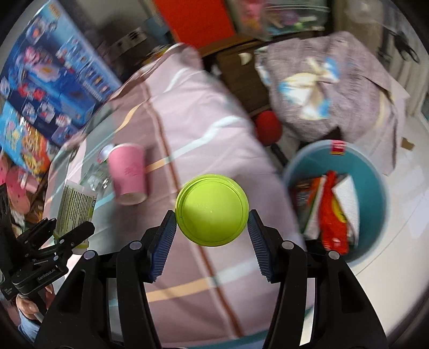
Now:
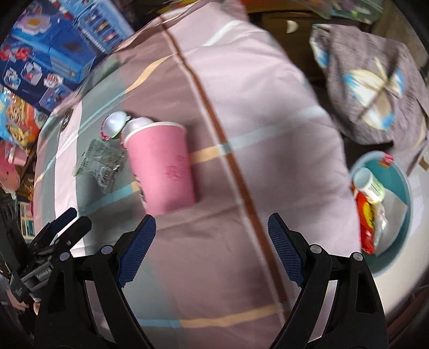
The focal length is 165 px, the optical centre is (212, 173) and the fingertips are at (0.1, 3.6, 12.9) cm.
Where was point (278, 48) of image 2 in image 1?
[211, 82]
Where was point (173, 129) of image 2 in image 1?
[132, 149]
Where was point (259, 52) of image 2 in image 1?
[193, 89]
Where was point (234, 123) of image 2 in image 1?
[177, 143]
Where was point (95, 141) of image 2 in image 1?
[93, 164]
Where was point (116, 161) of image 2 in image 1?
[106, 177]
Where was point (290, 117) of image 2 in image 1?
[209, 129]
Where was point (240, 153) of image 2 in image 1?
[177, 160]
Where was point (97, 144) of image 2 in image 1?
[95, 166]
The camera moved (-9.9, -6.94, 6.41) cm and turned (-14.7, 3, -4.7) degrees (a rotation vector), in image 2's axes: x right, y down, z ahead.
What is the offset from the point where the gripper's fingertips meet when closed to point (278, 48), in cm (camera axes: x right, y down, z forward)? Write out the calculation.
Same point in image 1: (211, 82)
Lens distortion: too large to triangulate
Estimated depth ≈ 18.2 cm
Right of the camera ≈ 10.1 cm
Down from the camera ≈ -18.9 cm
From the fingertips = (right, down, depth) − fingertips = (10.1, -18.9, 18.2) − (0.1, 3.6, 12.9) = (10.0, -22.5, 5.3) cm
Would the fingertips close on that exact spot? no
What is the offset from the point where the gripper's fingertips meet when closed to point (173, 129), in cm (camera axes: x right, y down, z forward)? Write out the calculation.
Same point in image 1: (132, 149)
Lens distortion: too large to triangulate
Estimated depth ≈ 15.8 cm
Right of the camera ≈ -3.9 cm
Down from the camera ≈ -4.4 cm
From the fingertips = (right, down, depth) − fingertips = (-3.9, -4.4, 15.8) − (0.1, 3.6, 12.9) = (-4.0, -8.0, 2.9) cm
Would the fingertips close on that exact spot? no
